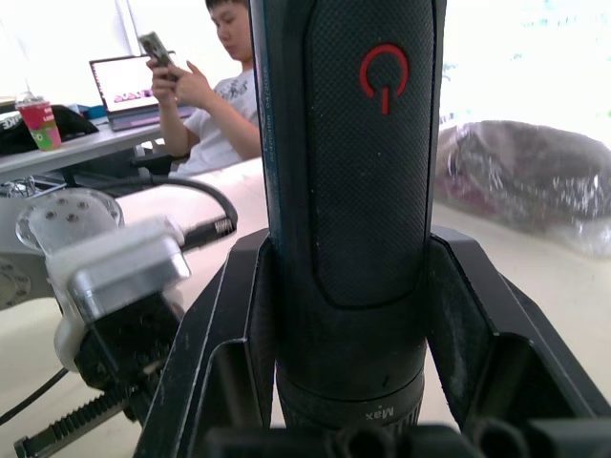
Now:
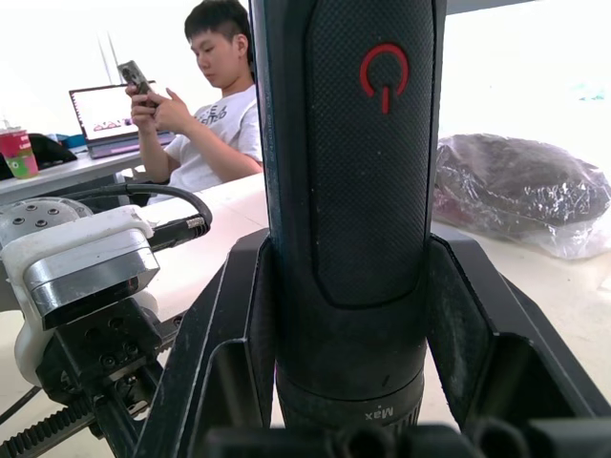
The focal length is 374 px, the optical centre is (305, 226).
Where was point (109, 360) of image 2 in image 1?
[143, 355]
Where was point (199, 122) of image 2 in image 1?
[219, 97]
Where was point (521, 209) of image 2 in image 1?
[548, 201]
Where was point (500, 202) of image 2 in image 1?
[527, 194]
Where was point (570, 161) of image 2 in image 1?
[604, 155]
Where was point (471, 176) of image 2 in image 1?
[497, 166]
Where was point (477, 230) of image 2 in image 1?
[501, 221]
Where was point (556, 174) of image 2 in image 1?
[587, 166]
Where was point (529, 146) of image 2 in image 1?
[561, 136]
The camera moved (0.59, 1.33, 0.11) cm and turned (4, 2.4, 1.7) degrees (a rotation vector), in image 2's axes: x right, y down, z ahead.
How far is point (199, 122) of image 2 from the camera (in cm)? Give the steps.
In image 1: (219, 97)
Lens distortion: small
Without the rotation = (219, 97) rotated by (-4, -2.4, -1.7) degrees = (201, 127)
Shift in y = 127 - 122 = 5 px, too small to triangulate
Depth: about 96.0 cm
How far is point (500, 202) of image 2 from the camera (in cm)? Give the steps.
In image 1: (527, 194)
Lens distortion: small
Without the rotation = (527, 194) rotated by (-4, -2.4, -1.7) degrees = (505, 214)
Shift in y = 214 - 202 = 12 px
Pixels from centre = 214 - 226 = -12 px
Depth = (focal length * move down - pixels from centre * move ahead) / shift = (374 * 1.33 - (-12) * 0.11) / 12 = (497.42 - (-1.32)) / 12 = 498.74 / 12 = 41.6 cm
